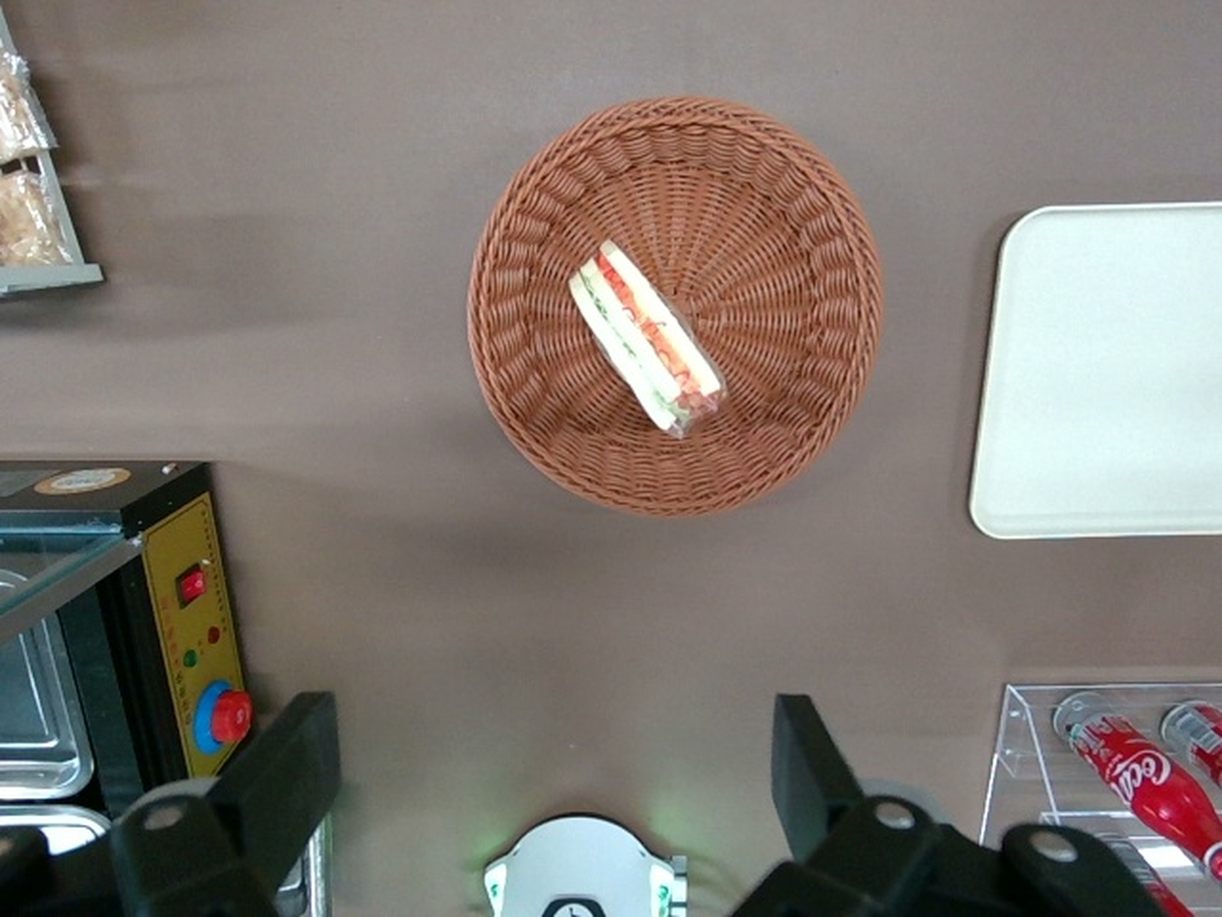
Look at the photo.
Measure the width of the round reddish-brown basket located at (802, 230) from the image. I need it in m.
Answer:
0.293 meters.
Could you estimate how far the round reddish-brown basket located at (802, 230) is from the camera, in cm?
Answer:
54.0 centimeters.
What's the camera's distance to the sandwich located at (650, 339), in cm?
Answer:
48.9 centimeters.
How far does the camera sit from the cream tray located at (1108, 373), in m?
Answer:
0.586 meters.
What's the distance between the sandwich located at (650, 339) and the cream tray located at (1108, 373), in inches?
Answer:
15.0 inches.
